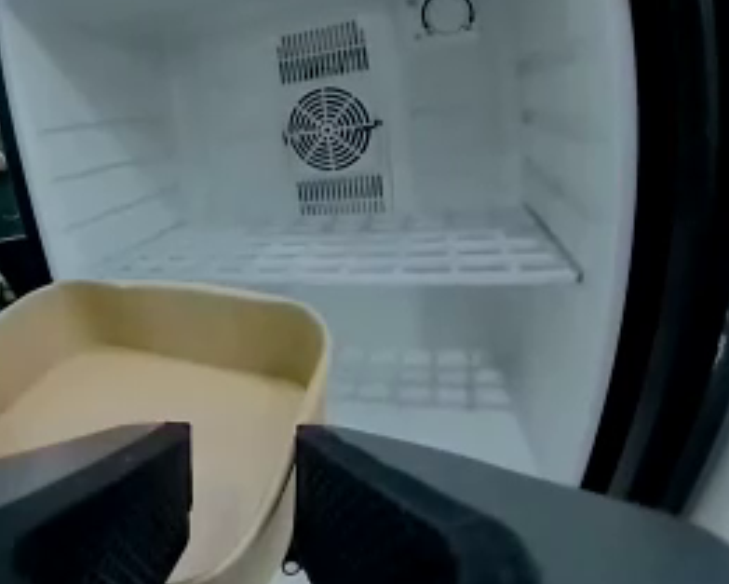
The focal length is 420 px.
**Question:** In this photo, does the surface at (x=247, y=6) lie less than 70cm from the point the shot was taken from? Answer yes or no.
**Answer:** Yes

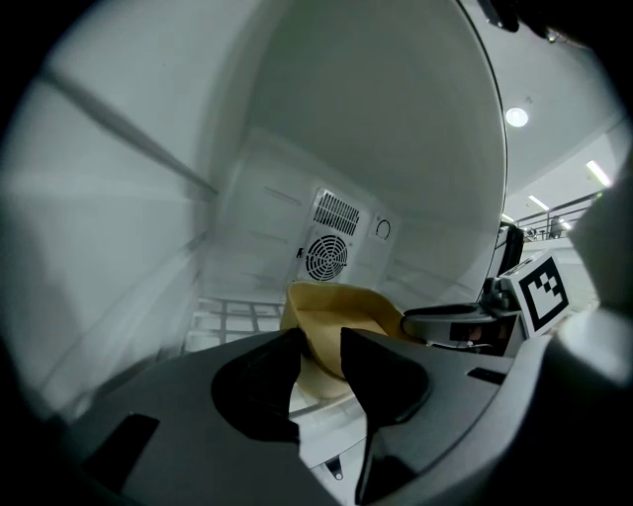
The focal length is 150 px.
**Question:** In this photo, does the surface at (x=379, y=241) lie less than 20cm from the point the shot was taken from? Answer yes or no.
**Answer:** No

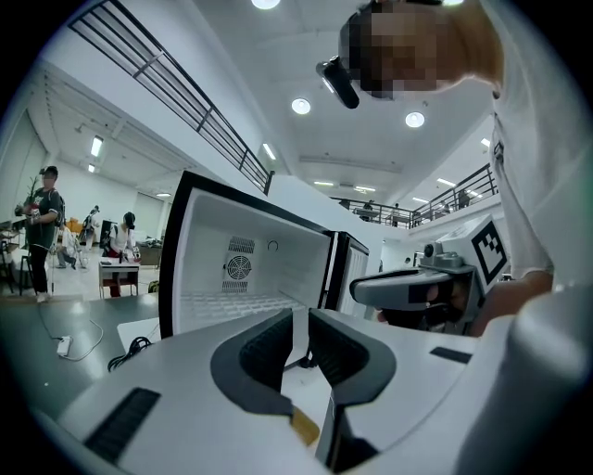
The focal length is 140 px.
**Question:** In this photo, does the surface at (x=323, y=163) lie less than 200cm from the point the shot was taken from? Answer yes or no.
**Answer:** No

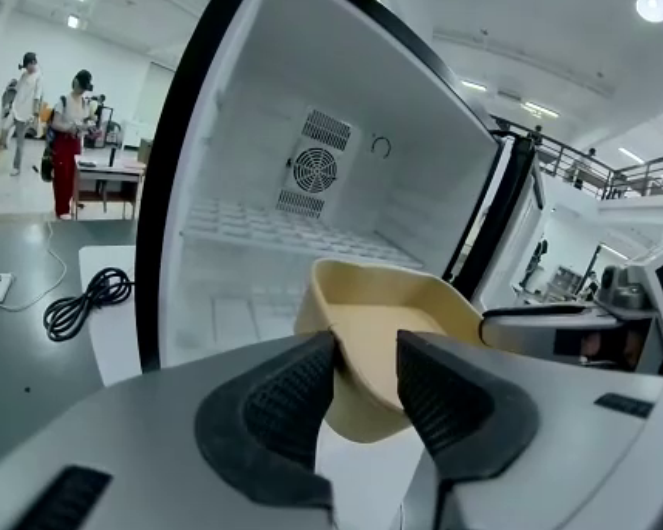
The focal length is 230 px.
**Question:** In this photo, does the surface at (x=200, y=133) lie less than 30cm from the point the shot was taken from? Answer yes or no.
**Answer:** Yes

